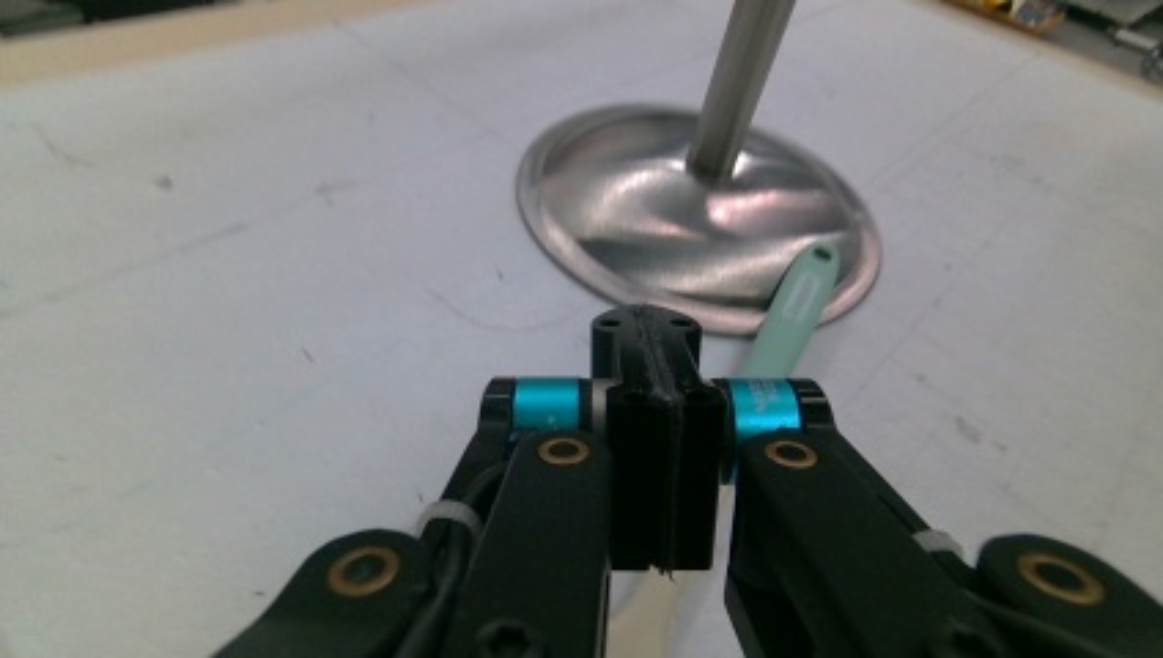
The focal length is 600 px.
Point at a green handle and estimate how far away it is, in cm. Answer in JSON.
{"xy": [799, 308], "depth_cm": 19.6}
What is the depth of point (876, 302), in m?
0.219
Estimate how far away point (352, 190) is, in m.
0.223
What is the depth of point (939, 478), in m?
0.171
